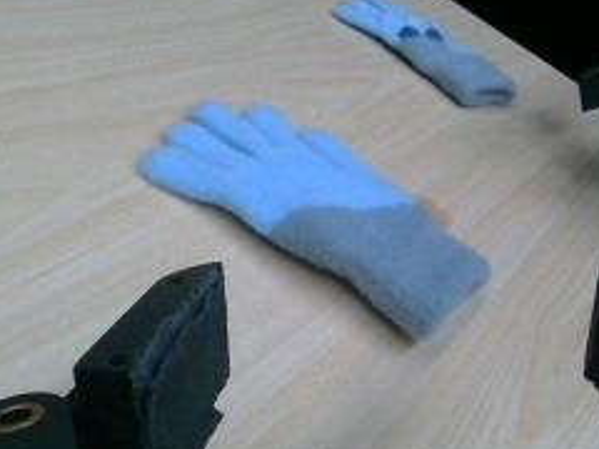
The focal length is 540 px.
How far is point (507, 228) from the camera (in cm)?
26.4
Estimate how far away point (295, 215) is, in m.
0.193
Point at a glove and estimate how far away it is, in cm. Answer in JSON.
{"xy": [278, 173], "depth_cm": 21.1}
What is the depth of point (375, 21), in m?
0.362
